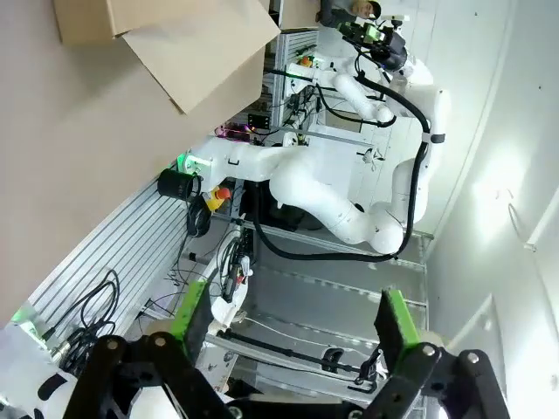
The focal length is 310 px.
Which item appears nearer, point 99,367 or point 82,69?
point 99,367

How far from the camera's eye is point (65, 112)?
33.9cm

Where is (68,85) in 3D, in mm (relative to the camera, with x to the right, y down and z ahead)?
(-298, -192, 330)

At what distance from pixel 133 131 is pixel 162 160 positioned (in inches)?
4.73

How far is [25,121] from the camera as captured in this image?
0.905ft

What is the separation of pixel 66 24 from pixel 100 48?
96mm

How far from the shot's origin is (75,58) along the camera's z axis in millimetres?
326

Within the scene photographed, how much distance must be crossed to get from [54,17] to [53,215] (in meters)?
0.27

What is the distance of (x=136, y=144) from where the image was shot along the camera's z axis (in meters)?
0.52

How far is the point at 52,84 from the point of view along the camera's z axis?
302mm

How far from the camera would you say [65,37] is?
0.937 feet

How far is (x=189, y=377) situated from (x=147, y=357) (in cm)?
2.0

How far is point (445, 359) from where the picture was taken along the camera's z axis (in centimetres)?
9.4

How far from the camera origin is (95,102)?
39.1 cm

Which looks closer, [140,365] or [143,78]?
[140,365]

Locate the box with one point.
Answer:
(175, 36)

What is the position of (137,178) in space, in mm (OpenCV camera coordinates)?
(-275, -88, 537)

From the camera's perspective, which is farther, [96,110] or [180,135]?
[180,135]
